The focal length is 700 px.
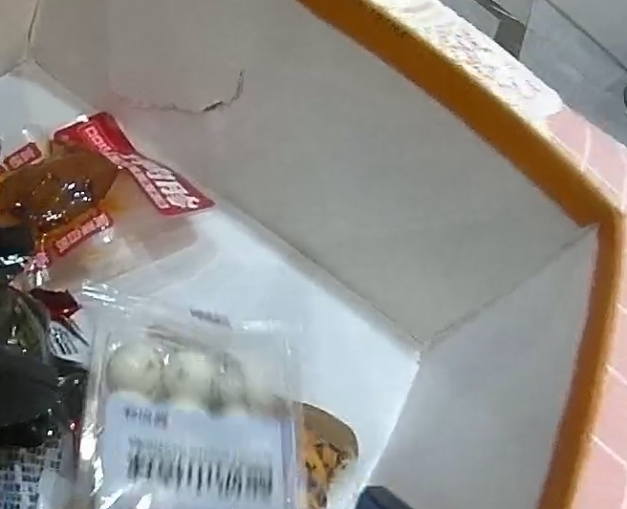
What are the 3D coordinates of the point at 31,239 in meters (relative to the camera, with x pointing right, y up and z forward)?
(-0.076, 0.005, 0.183)

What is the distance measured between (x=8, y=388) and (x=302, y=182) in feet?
0.566

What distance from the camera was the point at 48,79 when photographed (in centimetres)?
27.6

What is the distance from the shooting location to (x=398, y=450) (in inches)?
10.37

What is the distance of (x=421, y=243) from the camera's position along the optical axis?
260mm

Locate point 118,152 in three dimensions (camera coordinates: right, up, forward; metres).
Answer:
(-0.076, 0.041, 0.275)

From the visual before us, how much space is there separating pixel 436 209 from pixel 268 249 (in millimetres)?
75

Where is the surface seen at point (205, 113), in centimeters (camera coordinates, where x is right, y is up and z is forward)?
(-3.8, 5.2, 25.9)

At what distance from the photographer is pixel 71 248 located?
22.3cm

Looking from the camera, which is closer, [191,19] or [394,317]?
[191,19]

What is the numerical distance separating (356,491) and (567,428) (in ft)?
0.352

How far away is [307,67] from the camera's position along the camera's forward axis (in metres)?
0.228

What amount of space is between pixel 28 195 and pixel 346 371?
13.7 cm

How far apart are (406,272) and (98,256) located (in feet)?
0.376

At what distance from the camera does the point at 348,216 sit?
0.266 meters

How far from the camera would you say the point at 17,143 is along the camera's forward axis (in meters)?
0.257

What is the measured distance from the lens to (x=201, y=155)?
27.6 cm

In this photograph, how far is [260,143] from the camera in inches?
10.19

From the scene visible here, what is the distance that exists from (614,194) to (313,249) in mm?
260
